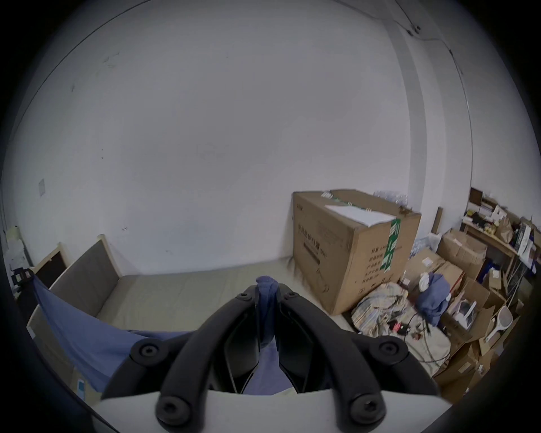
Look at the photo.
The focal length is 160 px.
**Tell which is farther away: the surface at column 249, row 86 or the surface at column 313, row 180.**
surface at column 313, row 180

**Between the surface at column 295, row 283 and the surface at column 406, row 159, which is nearer the lens?**
surface at column 295, row 283

**What's the spatial distance between the surface at column 141, row 224 and the surface at column 249, row 86 (centimetres)? Number only.**
115.5

**In this image, is the surface at column 294, row 136 over 200 cm away from the camera? (Y/N)**
N.

